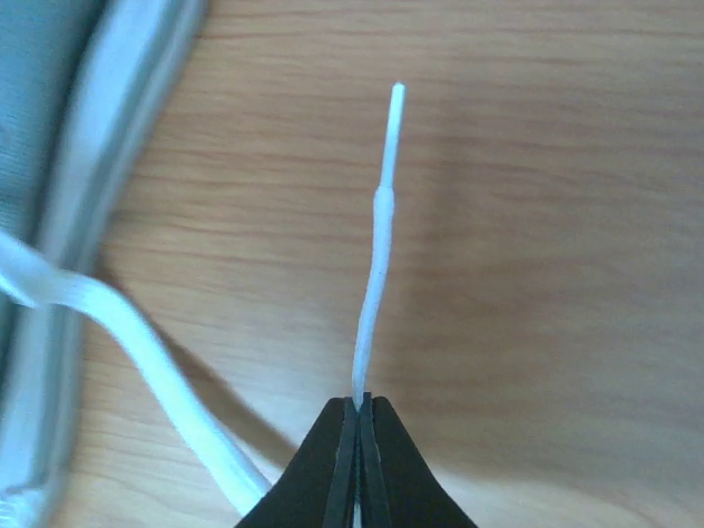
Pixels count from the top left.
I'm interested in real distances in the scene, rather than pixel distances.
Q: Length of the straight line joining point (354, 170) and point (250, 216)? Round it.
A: 3 centimetres
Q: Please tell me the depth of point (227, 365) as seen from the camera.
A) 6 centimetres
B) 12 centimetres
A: B
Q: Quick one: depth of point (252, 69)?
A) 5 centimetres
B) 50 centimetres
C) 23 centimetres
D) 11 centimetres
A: D
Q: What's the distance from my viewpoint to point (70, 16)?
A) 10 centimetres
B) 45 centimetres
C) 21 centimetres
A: A
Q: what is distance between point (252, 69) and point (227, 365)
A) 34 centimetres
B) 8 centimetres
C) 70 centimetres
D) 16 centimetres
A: B
